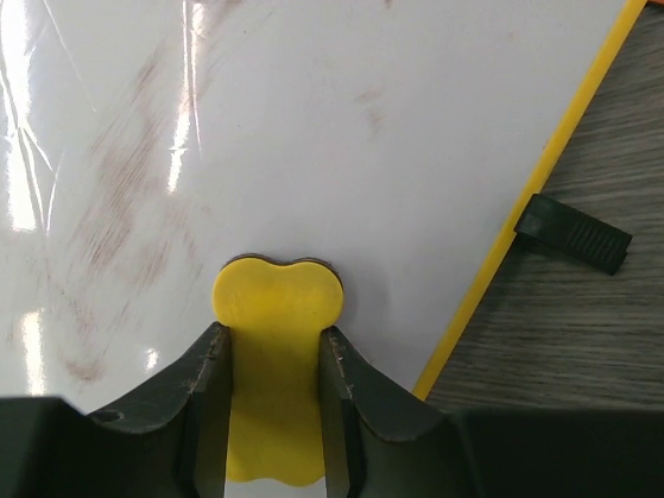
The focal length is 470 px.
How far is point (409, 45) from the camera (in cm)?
13.7
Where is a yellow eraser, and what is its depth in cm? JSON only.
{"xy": [273, 326], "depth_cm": 13.1}
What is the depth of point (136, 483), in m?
0.06
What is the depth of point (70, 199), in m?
0.14
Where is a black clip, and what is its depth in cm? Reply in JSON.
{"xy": [575, 232], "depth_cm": 14.2}
